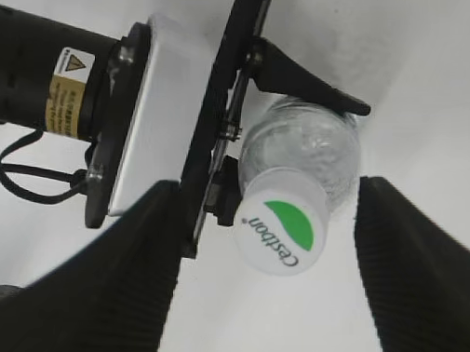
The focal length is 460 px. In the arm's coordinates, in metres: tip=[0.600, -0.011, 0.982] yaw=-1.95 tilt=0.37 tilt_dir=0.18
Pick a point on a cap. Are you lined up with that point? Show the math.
Cap: at (283, 234)
Where the gripper would land: (291, 174)
Gap right in the picture ≈ -0.002 m
Gap up in the picture ≈ -0.019 m
Picture right, in the arm's axes = (cos(yaw), sin(yaw)) = (cos(-1.95), sin(-1.95)) = (-0.370, -0.929)
Picture up, in the arm's axes = (-sin(yaw), cos(yaw)) = (0.929, -0.370)
Move = gap right × picture right + gap up × picture up = -0.002 × (-0.370, -0.929) + (-0.019) × (0.929, -0.370) = (-0.017, 0.009) m
Target = tip + move = (0.600, -0.011) + (-0.017, 0.009) = (0.583, -0.002) m
Distance to move = √((-0.017)² + 0.009²) = 0.019 m
Lined up (within 0.02 m)? 0.019 < 0.02, so yes
